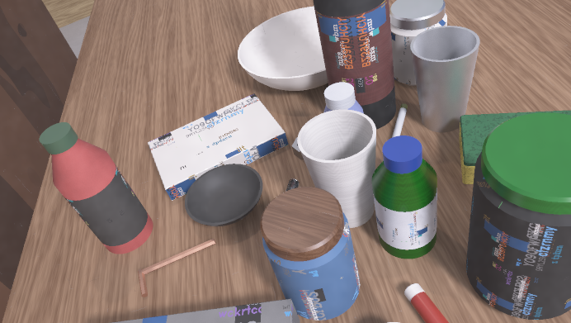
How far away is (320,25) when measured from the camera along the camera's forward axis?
490 millimetres

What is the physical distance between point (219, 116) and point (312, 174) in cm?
22.9

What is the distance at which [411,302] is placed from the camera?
38.7 centimetres

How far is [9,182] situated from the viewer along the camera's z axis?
32.08 inches

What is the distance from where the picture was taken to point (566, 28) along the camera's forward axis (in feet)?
2.030

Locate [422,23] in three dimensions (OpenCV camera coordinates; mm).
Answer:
(155, -156, 539)

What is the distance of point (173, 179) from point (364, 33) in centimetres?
26.6

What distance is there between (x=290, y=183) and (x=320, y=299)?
162 mm

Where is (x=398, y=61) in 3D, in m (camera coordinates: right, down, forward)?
(0.139, -0.123, 0.586)

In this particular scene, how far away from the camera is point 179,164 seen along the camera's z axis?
0.560 meters

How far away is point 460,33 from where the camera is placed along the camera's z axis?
49.6 cm

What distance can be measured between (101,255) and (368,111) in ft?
1.119

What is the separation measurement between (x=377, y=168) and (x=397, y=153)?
3.3 centimetres

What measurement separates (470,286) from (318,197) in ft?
0.509

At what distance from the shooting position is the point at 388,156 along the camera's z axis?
1.196ft

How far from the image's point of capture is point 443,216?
0.451m

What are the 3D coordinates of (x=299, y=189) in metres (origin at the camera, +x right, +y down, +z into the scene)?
(0.012, 0.022, 0.373)

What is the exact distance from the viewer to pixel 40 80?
1040 millimetres
